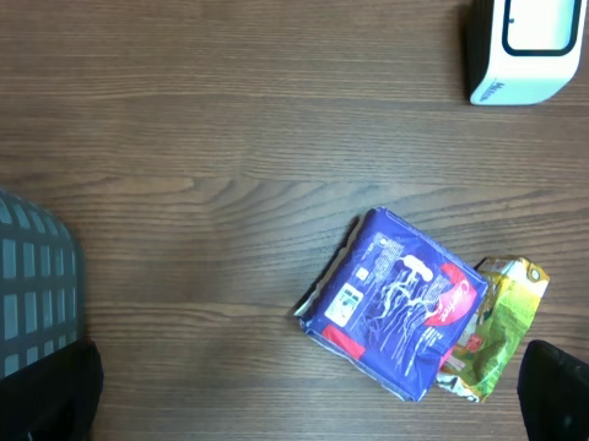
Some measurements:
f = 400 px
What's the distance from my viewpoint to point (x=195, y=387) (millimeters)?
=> The depth is 382 mm.
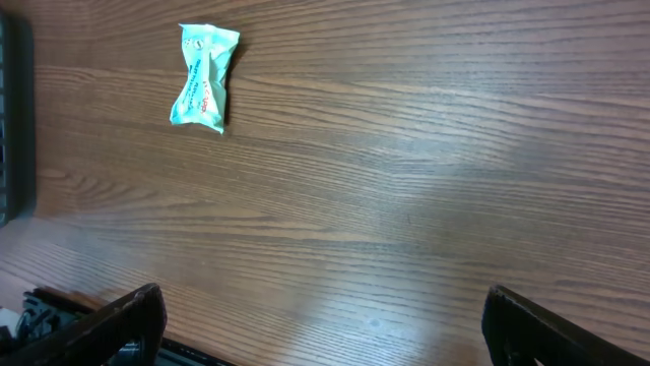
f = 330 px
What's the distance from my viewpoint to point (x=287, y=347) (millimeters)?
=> The depth is 399 mm.
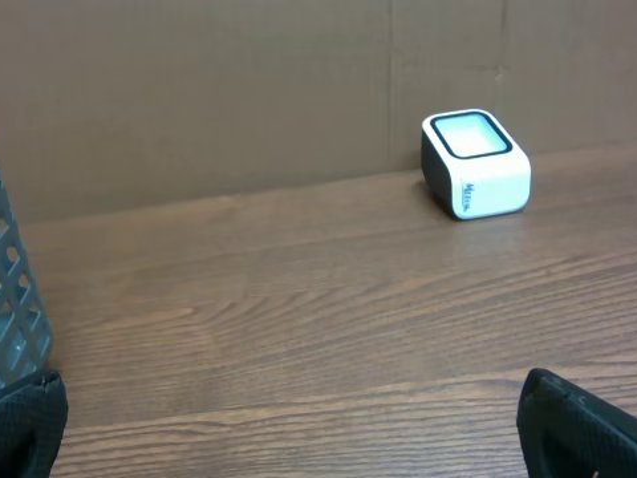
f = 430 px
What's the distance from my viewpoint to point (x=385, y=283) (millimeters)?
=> The depth is 412 mm.
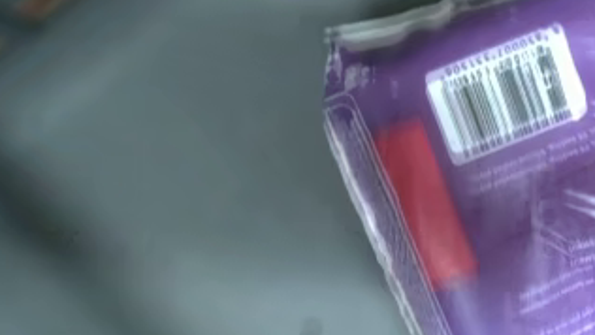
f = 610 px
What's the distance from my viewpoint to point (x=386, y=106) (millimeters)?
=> The depth is 134 mm.
